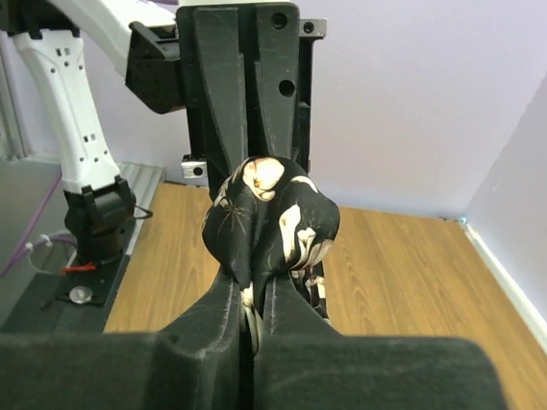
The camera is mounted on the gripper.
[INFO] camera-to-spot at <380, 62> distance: 74 cm.
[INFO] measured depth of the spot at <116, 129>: 80 cm.
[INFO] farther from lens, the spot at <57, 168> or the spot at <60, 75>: The spot at <57, 168>.
